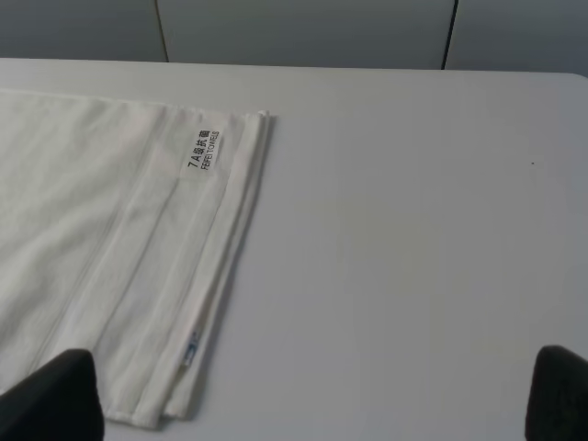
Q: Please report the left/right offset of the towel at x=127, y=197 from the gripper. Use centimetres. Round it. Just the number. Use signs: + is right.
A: -14
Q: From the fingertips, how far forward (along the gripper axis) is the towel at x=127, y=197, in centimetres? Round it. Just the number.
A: 38
